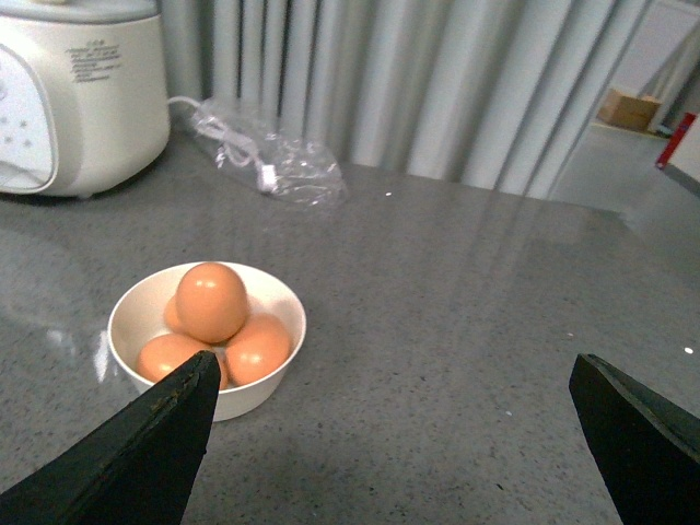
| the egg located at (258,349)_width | 4.6cm |
